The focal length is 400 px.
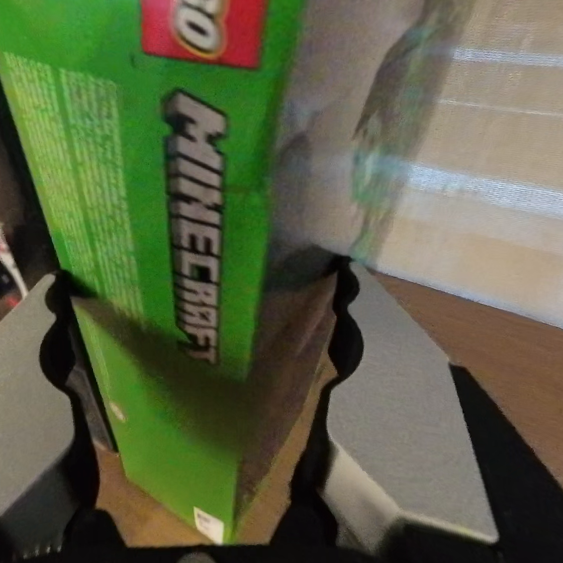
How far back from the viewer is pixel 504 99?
0.330 metres

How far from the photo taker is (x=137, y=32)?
2.62 inches

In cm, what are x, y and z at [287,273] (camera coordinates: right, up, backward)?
(0.0, 0.2, -10.0)

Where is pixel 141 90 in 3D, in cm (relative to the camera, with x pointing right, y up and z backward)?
(-2.6, 3.5, -7.2)

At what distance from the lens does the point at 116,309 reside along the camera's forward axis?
0.118m

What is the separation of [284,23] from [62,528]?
0.089 m

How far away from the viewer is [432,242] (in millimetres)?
398

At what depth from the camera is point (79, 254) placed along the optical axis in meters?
0.111

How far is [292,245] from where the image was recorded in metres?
0.096

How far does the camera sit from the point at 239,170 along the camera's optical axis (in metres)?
0.074

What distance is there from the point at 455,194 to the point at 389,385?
0.320 m

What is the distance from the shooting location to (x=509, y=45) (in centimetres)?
31.4

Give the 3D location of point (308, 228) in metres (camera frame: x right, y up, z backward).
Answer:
(0.005, 0.013, -0.101)

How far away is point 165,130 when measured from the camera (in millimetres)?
75
